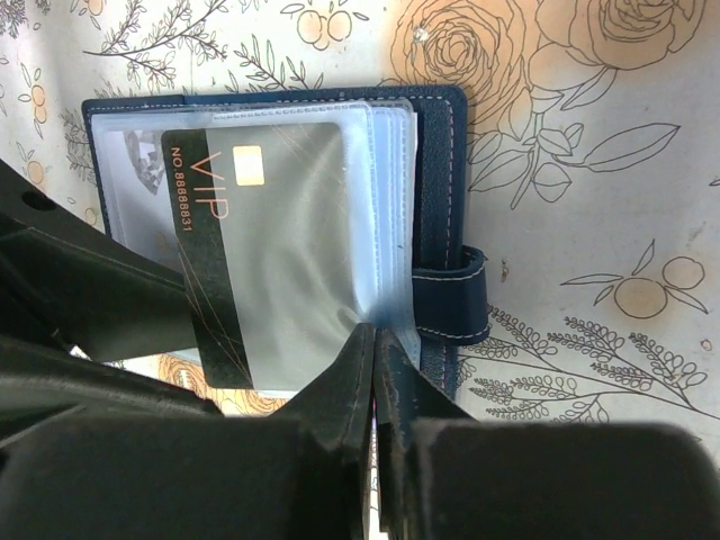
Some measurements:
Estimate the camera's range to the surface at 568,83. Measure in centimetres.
It's 11.4 cm away.
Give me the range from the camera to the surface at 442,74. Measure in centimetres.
12.9 cm.
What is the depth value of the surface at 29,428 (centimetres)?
That's 13.3 cm.
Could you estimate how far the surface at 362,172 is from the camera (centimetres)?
Roughly 12.8 cm from the viewpoint.
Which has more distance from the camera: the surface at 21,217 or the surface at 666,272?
The surface at 21,217 is more distant.
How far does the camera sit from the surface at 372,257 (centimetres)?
The camera is 13.6 cm from the surface at 372,257.
